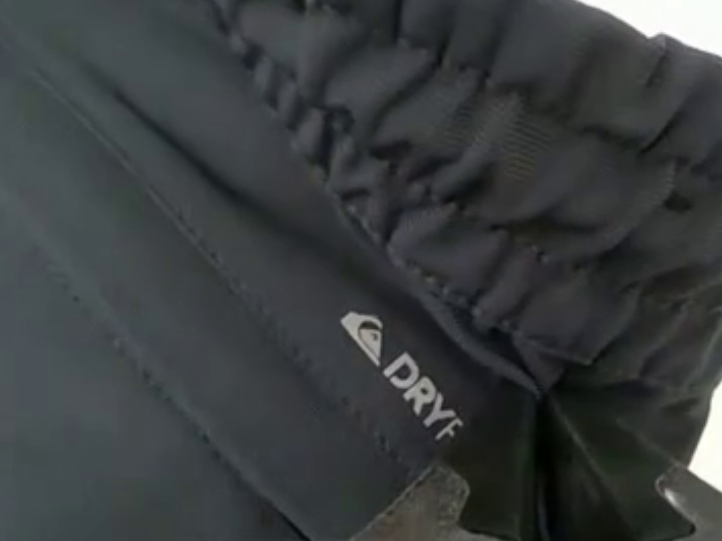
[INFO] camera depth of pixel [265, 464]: 0.121 m
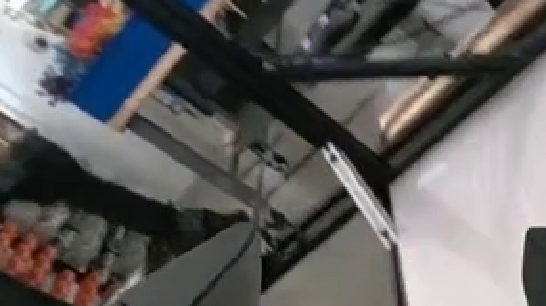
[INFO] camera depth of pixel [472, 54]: 0.738 m
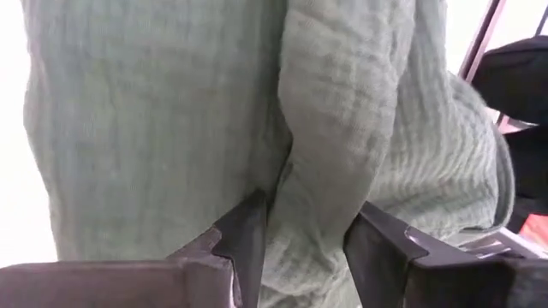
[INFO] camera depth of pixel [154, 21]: 0.094 m
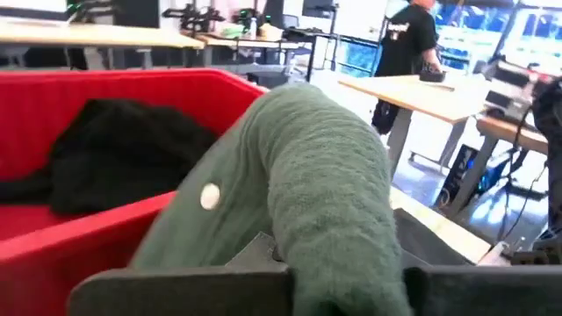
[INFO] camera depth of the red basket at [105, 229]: 0.177 m
